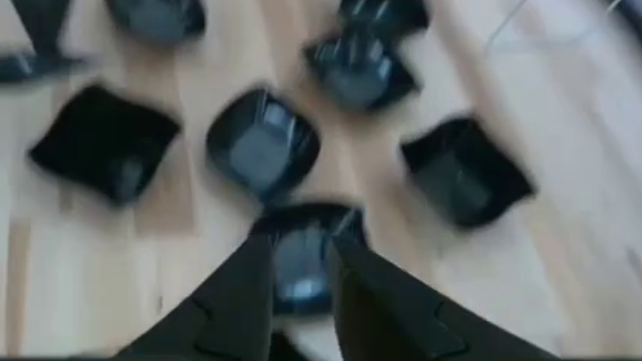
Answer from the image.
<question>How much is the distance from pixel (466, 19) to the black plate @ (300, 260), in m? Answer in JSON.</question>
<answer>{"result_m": 0.329}</answer>
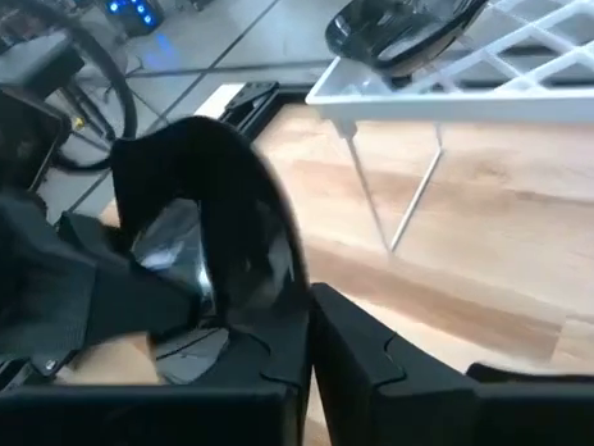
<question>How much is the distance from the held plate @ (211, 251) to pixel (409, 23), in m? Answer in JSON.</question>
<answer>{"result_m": 0.157}</answer>
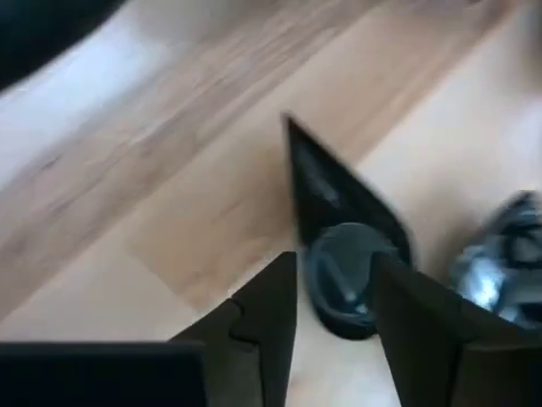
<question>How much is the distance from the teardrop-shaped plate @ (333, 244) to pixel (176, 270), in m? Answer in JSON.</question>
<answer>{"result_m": 0.059}</answer>
